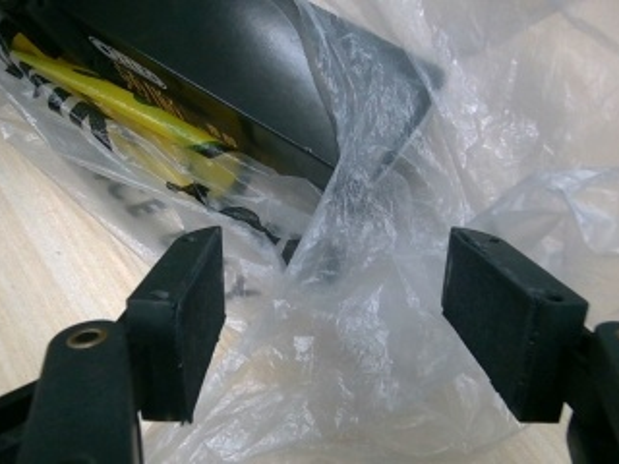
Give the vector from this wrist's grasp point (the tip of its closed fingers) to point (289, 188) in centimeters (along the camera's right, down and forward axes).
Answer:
(-1.4, -2.2, 4.2)

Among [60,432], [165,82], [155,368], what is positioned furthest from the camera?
[165,82]

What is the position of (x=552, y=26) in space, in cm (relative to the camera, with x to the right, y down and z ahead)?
(11.7, -10.0, 20.4)

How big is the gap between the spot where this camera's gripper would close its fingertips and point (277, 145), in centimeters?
4.8

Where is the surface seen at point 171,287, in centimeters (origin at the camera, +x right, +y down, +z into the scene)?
(-2.3, 0.9, 7.0)

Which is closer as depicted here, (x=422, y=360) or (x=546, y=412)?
(x=546, y=412)

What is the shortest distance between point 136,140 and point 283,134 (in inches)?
2.39

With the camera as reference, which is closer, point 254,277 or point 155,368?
point 155,368

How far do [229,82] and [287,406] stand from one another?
117mm

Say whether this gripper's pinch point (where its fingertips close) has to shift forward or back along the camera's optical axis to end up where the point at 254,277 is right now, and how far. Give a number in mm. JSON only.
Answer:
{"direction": "forward", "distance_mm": 54}

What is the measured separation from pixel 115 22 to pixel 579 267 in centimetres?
19.8

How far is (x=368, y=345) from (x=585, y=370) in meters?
0.099

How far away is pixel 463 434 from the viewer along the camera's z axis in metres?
0.151

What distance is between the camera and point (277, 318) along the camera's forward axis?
0.161m

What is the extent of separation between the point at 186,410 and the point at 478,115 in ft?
0.566

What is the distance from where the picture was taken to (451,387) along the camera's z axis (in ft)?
0.507

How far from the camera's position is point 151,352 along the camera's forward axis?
6.7 cm

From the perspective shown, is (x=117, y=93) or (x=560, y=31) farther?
(x=560, y=31)

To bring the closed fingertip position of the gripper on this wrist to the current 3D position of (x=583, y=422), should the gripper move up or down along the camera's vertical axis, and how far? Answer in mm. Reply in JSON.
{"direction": "down", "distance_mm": 23}

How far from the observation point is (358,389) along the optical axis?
0.508ft

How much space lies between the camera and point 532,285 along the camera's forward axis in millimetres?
73

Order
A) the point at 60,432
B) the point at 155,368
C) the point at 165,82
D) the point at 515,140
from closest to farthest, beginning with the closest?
the point at 60,432
the point at 155,368
the point at 165,82
the point at 515,140

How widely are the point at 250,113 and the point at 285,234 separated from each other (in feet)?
0.146

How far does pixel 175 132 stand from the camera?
0.152 m

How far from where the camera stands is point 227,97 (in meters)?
0.138

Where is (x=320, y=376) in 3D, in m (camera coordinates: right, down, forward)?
(0.004, 0.054, 0.158)

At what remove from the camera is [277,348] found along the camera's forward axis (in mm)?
161
